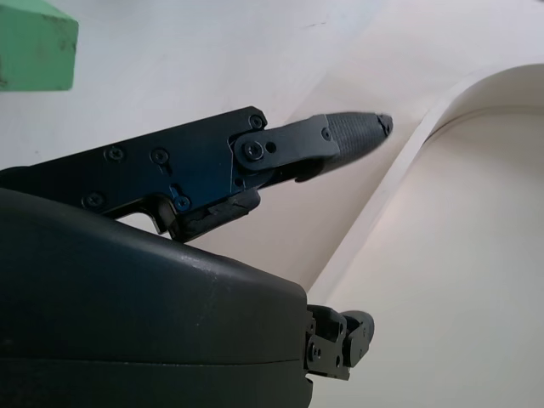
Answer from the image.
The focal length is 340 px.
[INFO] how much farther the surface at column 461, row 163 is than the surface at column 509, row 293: 12cm
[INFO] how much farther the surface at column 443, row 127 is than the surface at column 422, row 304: 14cm
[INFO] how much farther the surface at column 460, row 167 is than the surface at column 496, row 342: 14cm
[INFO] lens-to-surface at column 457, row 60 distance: 93cm
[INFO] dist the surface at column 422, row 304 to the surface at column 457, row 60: 69cm
